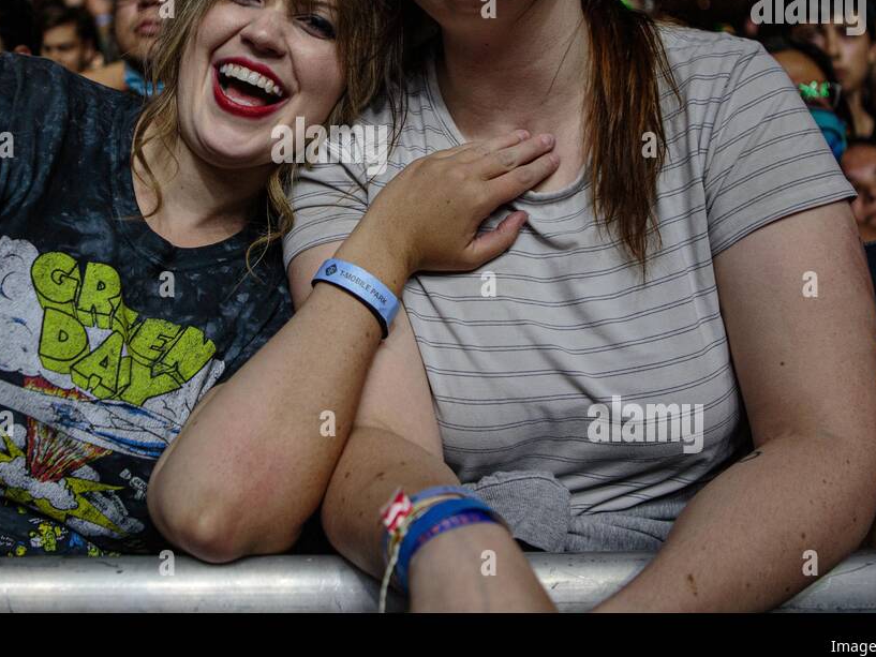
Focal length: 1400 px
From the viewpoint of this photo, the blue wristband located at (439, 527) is 102.1 centimeters away.
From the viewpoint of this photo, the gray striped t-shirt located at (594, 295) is 120.8 centimeters away.
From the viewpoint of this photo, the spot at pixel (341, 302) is 115.9 centimeters away.
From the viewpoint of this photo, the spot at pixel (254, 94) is 132.2 centimeters away.
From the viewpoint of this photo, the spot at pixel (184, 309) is 123.8 centimeters away.
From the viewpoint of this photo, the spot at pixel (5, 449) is 118.4 centimeters away.
